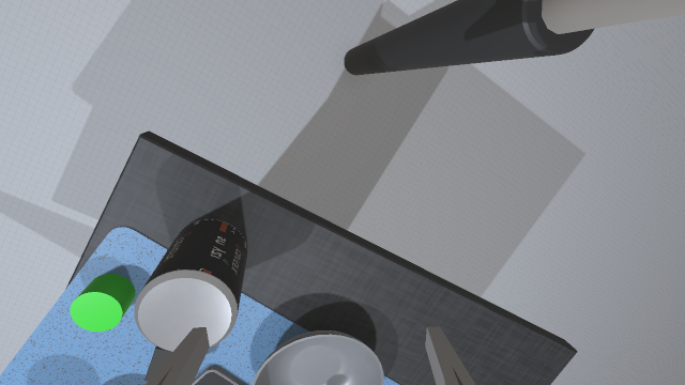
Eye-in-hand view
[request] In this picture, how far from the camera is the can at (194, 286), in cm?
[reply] 25.5 cm
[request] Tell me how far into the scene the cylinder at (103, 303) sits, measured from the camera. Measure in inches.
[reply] 12.8 in
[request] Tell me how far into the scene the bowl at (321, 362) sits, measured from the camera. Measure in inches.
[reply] 16.9 in
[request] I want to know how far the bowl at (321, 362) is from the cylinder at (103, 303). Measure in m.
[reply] 0.248 m
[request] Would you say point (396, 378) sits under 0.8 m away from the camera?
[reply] Yes
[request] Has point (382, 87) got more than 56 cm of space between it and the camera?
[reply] Yes
